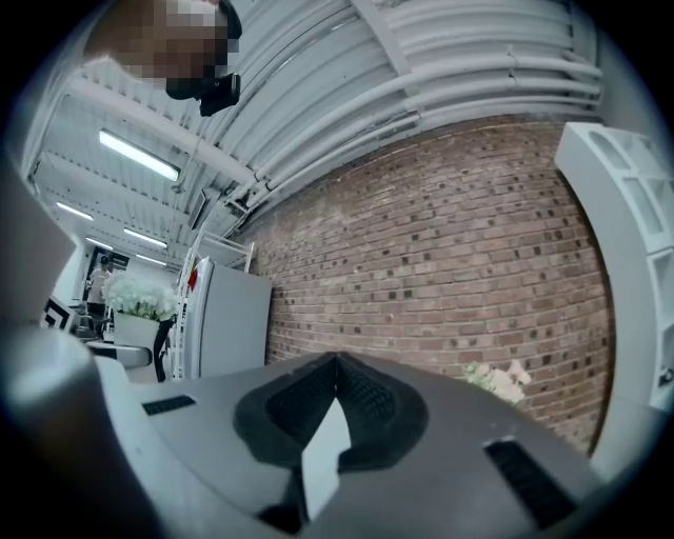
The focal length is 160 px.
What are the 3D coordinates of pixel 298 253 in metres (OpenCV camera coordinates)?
(-0.330, -0.138, 1.307)

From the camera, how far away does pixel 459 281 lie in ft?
2.010

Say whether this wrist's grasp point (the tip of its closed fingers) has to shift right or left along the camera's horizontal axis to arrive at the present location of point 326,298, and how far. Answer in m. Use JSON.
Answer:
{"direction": "left", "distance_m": 0.063}

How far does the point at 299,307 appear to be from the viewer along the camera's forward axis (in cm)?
112.5

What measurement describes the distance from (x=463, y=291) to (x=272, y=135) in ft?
6.907

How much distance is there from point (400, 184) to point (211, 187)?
2455 millimetres

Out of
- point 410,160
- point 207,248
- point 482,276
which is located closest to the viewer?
point 482,276

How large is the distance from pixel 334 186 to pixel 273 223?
0.875 meters

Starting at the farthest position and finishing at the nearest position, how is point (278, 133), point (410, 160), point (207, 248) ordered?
point (207, 248)
point (278, 133)
point (410, 160)

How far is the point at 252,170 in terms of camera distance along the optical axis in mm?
1719

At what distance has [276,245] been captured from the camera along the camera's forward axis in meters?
1.553

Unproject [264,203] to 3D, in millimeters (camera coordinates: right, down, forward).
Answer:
(-1072, -971, 2120)

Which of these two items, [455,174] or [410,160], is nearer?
[455,174]

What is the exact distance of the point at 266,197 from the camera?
1.663 meters

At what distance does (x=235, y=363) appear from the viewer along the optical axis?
89.8cm

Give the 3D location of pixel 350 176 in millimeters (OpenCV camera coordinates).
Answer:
(105, -793, 1233)

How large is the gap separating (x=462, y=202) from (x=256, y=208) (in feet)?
8.548

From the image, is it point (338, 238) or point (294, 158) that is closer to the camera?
point (338, 238)

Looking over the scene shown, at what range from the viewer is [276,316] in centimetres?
125.3

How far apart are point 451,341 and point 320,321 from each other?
73.1 centimetres

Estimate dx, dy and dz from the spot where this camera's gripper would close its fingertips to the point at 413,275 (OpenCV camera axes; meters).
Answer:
(0.382, -0.025, 0.639)

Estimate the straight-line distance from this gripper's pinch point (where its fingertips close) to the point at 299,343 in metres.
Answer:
1.065

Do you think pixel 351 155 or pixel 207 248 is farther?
pixel 207 248

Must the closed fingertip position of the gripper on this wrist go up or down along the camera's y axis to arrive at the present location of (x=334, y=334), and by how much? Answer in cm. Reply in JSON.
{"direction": "down", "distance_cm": 33.1}

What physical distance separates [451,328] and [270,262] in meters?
1.549

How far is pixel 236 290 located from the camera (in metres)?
1.014

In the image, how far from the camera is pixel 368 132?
3.352 ft
